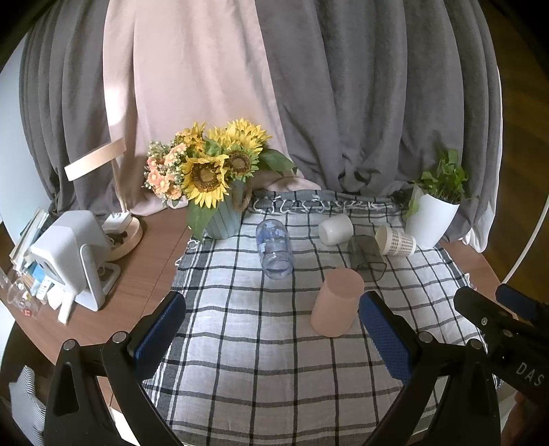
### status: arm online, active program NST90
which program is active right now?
the active program is NST90.

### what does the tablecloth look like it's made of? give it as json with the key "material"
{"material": "fabric"}

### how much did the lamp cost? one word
unknown

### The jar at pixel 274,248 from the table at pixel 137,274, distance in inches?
13.3

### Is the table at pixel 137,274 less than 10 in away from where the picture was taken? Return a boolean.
false

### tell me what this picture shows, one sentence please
a table with a checked cloth, several cups, a bunch of sunflowers, a potted plant and a lamp in front of grey and pale pink curtains, with black gripper fingers at the bottom edge.

